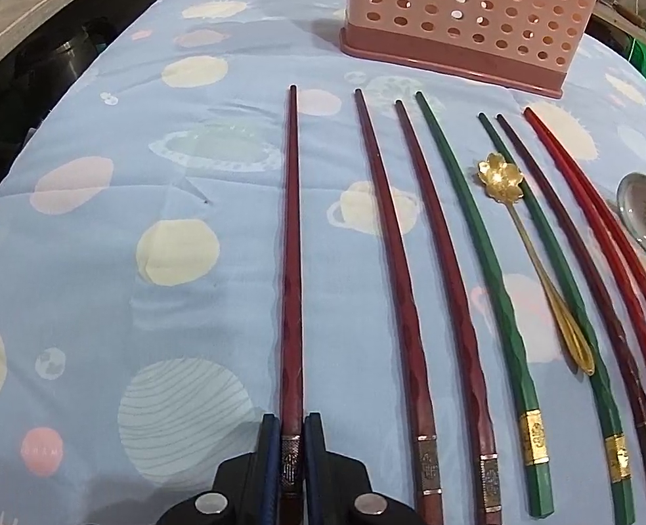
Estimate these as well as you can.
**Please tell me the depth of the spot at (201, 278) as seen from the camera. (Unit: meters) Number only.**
0.151

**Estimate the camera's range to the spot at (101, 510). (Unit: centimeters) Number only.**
9.8

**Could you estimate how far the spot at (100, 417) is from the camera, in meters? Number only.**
0.116

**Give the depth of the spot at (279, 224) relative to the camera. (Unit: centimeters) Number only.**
16.9

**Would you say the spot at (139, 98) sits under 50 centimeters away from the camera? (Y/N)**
Y

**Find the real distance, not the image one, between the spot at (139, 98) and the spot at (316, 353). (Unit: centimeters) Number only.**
19.8

